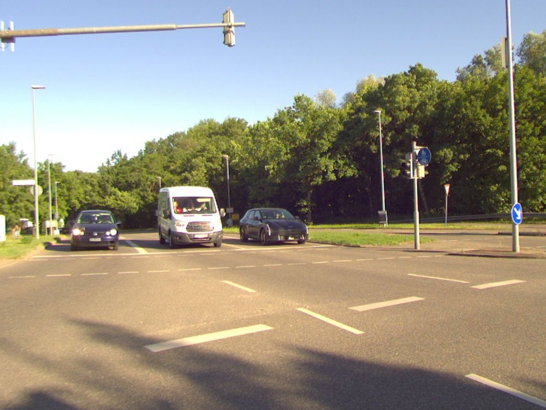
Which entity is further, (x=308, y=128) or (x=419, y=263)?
(x=308, y=128)

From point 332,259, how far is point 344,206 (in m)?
38.1

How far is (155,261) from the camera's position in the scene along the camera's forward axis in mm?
13171

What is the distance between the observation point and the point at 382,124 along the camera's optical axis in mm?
44601

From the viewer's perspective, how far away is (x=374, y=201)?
168 ft

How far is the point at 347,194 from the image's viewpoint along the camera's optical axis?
2184 inches

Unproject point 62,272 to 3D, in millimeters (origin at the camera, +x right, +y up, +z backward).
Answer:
(-4527, -1399, -10750)

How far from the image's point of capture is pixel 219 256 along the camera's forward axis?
572 inches

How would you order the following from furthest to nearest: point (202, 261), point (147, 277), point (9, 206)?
point (9, 206) > point (202, 261) > point (147, 277)

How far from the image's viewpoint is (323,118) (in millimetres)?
41915

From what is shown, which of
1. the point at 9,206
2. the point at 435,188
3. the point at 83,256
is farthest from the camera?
the point at 9,206

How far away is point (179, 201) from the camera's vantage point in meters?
20.4

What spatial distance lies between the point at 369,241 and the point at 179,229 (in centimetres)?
714

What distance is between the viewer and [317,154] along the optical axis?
134 ft

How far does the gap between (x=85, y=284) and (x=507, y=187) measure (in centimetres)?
3372

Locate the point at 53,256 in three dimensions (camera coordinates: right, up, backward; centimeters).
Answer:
(-657, -149, -1497)

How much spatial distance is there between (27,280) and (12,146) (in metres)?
81.1

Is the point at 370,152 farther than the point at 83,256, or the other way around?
the point at 370,152

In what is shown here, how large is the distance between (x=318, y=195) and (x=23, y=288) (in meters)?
44.9

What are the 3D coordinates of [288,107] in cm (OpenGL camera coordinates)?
(140, 851, -4406)

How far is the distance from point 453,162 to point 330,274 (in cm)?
2976

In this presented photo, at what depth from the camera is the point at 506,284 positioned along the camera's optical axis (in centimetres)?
860

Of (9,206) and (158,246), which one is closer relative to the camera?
(158,246)
